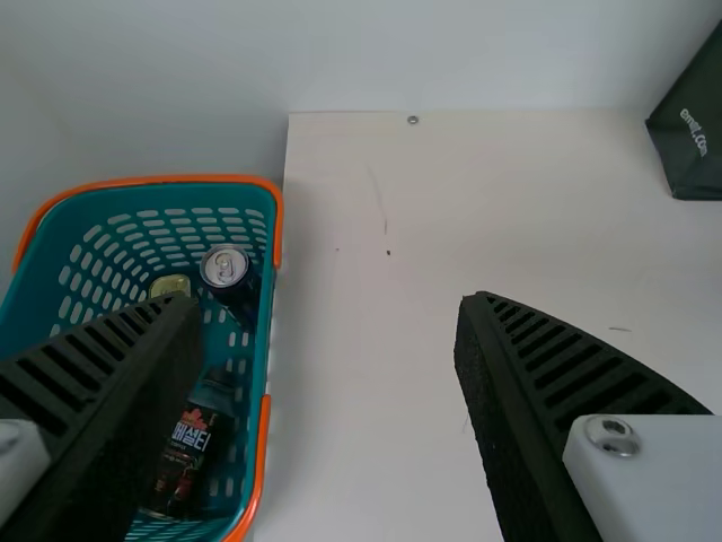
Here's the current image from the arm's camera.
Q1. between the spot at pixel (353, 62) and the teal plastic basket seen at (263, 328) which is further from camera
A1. spot at pixel (353, 62)

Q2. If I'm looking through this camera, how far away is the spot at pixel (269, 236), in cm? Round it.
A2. 44

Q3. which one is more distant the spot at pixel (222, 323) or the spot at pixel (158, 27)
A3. spot at pixel (222, 323)

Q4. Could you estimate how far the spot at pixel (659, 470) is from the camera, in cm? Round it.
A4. 6

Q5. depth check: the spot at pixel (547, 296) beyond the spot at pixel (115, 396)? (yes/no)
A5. Yes

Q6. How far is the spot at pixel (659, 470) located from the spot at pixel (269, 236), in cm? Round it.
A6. 41

